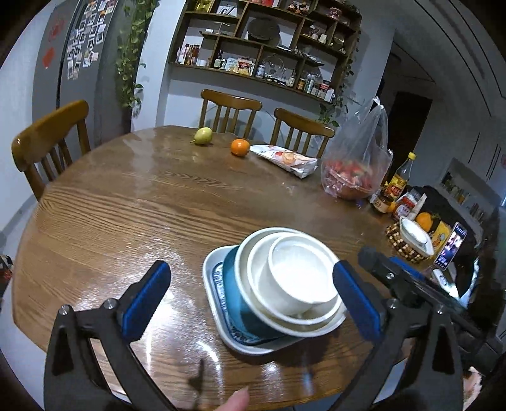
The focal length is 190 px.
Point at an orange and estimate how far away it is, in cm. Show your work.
Position in the image: (239, 147)
Endpoints: (230, 145), (249, 149)
Apparent size = √((249 - 230)² + (149 - 145)²) = 19 px
Physical size ≈ 5.9 cm
Distance = focal length · physical size / apparent size = 190 · 5.9 / 19 = 59.0 cm
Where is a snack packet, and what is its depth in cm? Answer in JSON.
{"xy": [296, 163], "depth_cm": 57.1}
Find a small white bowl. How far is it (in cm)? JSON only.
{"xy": [266, 290], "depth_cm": 17.0}
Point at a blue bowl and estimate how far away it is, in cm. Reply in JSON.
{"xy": [243, 318], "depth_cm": 17.3}
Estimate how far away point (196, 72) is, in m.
1.21
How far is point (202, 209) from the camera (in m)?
0.35
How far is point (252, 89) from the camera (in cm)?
132.7
